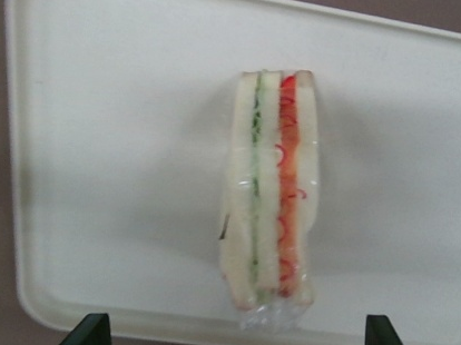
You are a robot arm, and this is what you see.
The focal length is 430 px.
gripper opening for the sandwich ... 54 mm.
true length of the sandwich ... 156 mm.
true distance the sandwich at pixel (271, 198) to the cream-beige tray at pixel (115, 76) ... 136 mm.
